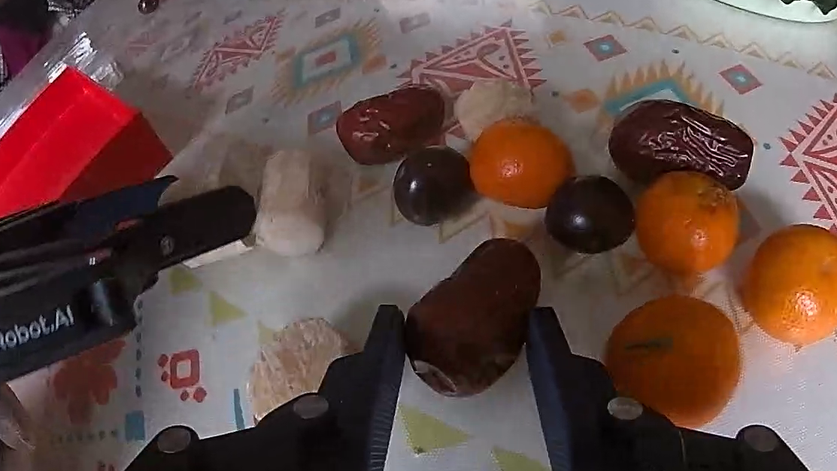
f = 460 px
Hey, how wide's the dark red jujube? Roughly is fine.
Best guess: 28 mm.
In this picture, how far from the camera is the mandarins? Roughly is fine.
About 98 mm from the camera.
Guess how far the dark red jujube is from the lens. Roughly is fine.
Around 111 mm.
